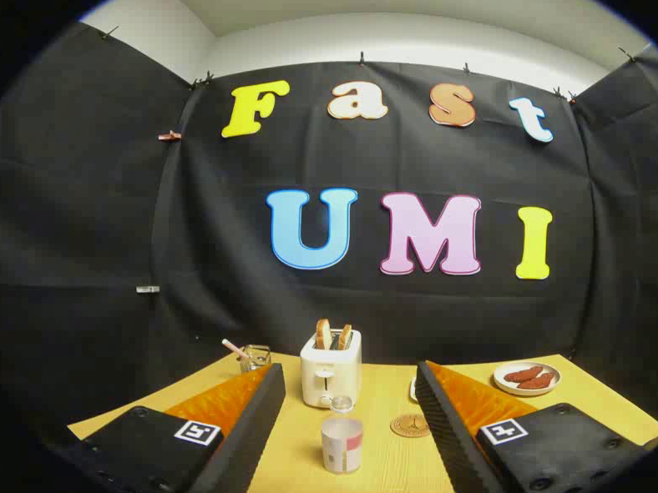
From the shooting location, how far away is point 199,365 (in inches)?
34.87

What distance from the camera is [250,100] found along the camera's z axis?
98.0 centimetres

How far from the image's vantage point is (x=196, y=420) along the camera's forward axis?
0.252 ft

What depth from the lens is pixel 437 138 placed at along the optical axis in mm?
874

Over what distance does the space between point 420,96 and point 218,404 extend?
1.191 meters

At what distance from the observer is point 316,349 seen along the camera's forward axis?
532mm

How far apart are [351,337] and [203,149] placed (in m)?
0.969

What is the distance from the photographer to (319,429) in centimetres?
41.4

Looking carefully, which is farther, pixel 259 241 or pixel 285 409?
pixel 259 241

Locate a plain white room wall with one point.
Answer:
(399,39)

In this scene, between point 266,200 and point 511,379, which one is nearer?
point 511,379

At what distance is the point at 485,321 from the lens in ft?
2.575

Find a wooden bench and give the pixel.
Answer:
[391, 477]

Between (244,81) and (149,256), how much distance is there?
0.960m

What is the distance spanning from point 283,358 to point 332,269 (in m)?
0.368

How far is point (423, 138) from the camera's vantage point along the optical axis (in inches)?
34.60

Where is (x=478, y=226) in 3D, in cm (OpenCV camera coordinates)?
(50.1, -8.2, 82.0)

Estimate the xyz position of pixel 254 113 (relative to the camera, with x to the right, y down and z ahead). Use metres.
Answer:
(-0.319, -0.626, 0.969)

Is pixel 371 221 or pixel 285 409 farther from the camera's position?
pixel 371 221
